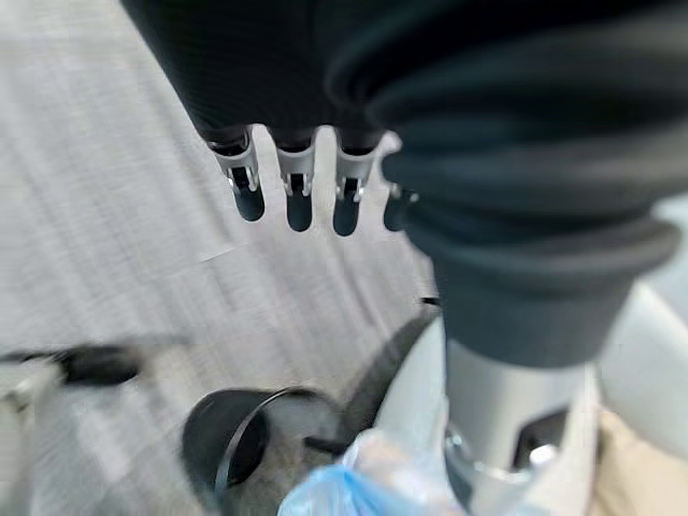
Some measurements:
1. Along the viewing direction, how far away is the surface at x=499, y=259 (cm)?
Maybe 7.2cm.
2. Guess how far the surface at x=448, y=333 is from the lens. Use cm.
10.8cm from the camera.
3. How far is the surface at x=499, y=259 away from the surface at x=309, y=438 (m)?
Around 0.691m, point to point.
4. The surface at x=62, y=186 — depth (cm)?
Depth: 51.8cm.
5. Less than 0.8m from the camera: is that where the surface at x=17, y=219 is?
Yes
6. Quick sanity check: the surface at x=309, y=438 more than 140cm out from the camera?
No
